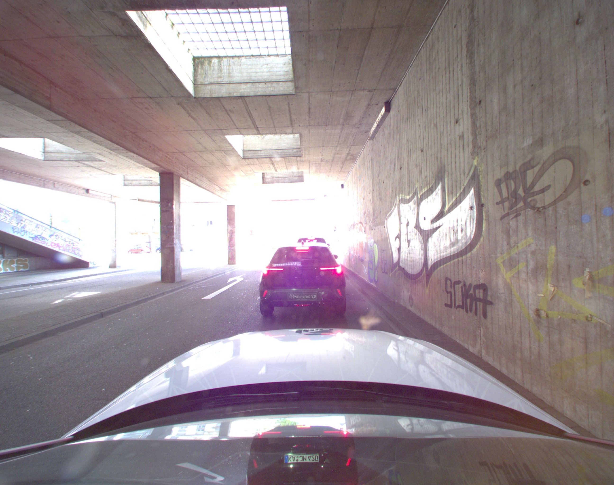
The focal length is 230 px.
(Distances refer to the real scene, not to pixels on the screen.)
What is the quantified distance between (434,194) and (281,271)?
3.04m

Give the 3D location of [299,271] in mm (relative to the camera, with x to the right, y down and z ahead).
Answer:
(-222, 573, 4362)

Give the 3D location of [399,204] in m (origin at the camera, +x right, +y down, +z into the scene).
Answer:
(2.00, -0.84, 5.24)

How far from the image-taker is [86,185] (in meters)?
12.6

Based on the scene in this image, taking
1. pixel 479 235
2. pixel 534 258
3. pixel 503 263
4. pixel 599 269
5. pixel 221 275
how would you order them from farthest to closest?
pixel 221 275
pixel 479 235
pixel 503 263
pixel 534 258
pixel 599 269

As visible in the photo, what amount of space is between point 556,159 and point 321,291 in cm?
369

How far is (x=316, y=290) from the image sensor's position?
432 cm

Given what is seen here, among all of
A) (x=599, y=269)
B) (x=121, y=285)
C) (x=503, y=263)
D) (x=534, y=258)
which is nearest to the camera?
(x=599, y=269)

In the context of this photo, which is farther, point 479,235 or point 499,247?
point 479,235

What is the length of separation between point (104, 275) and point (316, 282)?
14.7m

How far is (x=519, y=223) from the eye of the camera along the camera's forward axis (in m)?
2.26

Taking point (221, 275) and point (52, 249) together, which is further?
point (52, 249)

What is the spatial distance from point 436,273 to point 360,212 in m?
5.63

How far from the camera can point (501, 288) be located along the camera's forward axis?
2.47 m

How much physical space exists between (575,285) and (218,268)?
13.6 meters

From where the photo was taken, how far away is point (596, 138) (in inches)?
64.3

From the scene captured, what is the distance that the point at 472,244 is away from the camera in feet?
9.49

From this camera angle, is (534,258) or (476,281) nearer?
(534,258)

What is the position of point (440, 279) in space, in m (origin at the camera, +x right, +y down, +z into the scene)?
(2.04, 0.60, 3.64)

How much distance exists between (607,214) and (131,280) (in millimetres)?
12997

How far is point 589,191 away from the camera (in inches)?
66.3

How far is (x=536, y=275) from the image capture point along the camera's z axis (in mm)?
2081

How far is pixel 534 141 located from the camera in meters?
2.09
